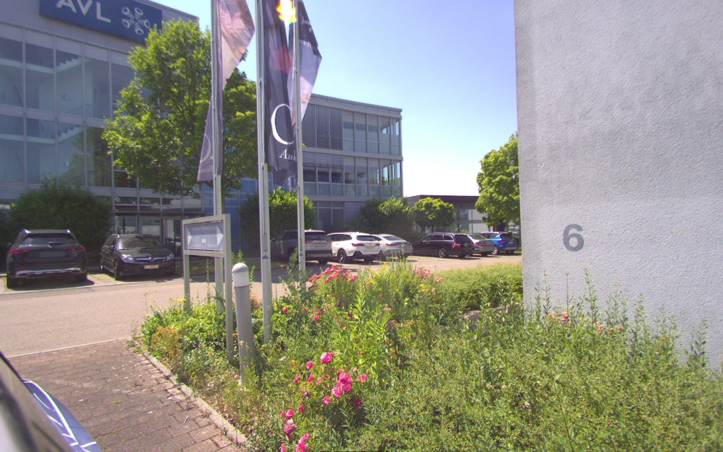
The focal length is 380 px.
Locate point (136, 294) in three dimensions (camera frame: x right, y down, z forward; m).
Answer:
(-5.75, 1.77, 9.84)

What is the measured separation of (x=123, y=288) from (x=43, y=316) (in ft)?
12.1

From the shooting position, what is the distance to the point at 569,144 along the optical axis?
220 inches

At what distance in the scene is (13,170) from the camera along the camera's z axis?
19.9 metres

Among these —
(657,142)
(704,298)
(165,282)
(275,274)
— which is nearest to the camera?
(704,298)

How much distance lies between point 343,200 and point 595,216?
24.9 metres

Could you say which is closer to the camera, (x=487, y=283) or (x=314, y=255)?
(x=487, y=283)

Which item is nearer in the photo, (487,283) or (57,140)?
(487,283)

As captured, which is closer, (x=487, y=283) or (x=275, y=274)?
(x=487, y=283)

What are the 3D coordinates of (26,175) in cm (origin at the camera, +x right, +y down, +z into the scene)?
(-1863, -270, 2127)

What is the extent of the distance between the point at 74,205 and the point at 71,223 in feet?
2.80

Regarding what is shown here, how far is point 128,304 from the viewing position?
858 cm

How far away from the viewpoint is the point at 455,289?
838 cm

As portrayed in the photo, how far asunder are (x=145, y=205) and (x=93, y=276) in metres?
11.0

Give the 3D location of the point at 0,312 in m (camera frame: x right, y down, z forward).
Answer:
(-7.19, 1.73, 7.60)

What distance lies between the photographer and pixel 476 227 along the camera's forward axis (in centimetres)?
6271

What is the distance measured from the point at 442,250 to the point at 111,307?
692 inches

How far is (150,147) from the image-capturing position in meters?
14.9

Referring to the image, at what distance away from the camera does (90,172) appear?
21.1m

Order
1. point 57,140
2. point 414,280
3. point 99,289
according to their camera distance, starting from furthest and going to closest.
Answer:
point 57,140
point 99,289
point 414,280

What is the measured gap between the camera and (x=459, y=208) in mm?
49945

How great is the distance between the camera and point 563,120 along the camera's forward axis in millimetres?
5679

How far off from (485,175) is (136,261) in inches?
960
